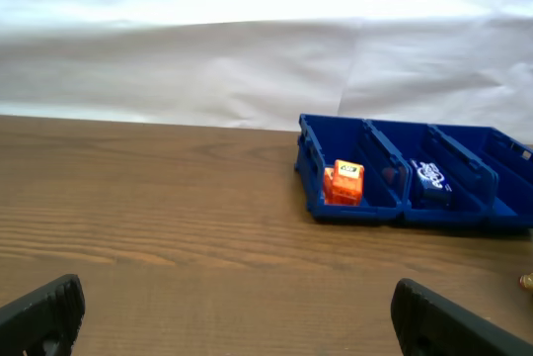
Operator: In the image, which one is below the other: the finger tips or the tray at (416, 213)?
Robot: In the image, the finger tips are below the tray at (416, 213).
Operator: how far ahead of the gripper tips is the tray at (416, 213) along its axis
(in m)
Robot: That'd be 0.262 m.
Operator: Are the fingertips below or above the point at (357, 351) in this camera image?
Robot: In the camera image, the fingertips are above the point at (357, 351).
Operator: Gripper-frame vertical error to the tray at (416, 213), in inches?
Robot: You'd move 5.1 in down.
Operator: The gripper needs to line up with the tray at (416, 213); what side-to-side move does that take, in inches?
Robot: Close to 8.0 in right.
